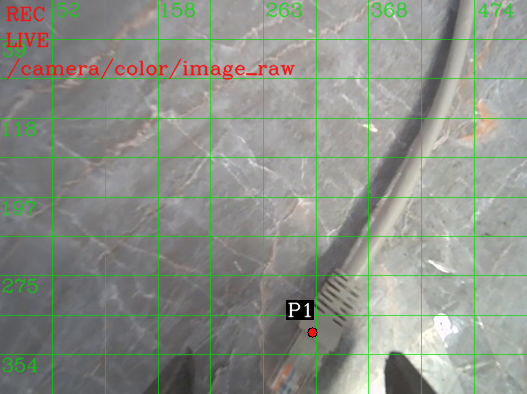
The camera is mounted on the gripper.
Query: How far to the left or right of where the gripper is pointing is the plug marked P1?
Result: The arm's lateral step to align the jaws with the plug marked P1 is 11mm to the right.
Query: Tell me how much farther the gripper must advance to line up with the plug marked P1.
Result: Looking down the gripper's axis, the fingertips are behind the plug marked P1 by 10mm.
